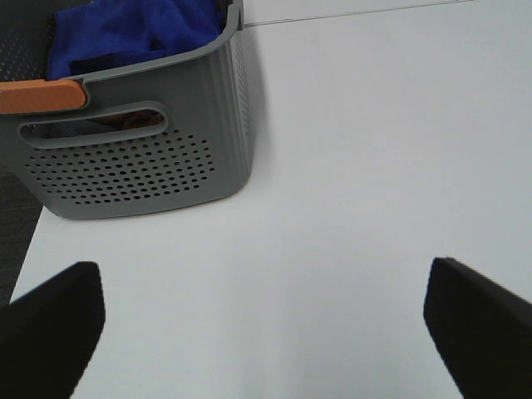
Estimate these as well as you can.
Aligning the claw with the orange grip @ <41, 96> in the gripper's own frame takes 0.16 m to the left and 0.02 m up.
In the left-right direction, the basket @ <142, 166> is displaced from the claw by 0.11 m to the left.
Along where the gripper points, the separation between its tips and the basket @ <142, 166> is 0.26 m.
